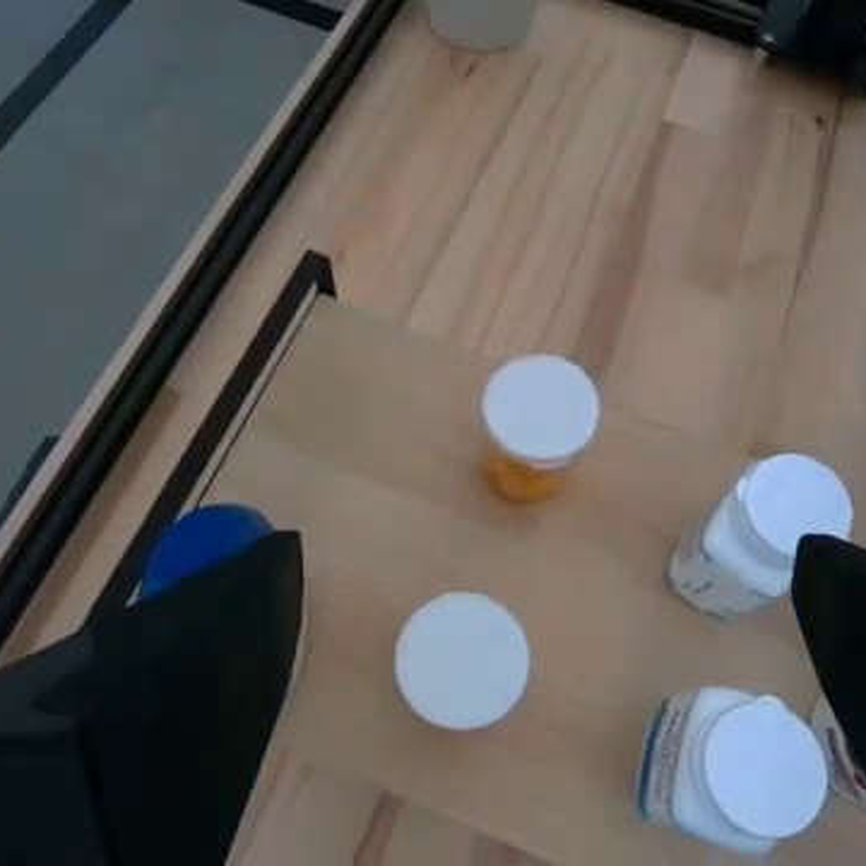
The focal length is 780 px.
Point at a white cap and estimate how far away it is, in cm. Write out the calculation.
Position in the image: (465, 650)
Edge pixels: (461, 592), (461, 730)
Apparent span = 730 − 592 = 138 px
Physical span ≈ 4.4 cm
Depth = focal length × physical span / apparent span = 780 × 4.4 / 138 = 24.9 cm
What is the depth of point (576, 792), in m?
0.308
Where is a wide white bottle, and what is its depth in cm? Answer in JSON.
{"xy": [785, 503], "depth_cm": 28.1}
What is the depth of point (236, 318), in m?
0.543
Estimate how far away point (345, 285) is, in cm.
56.4
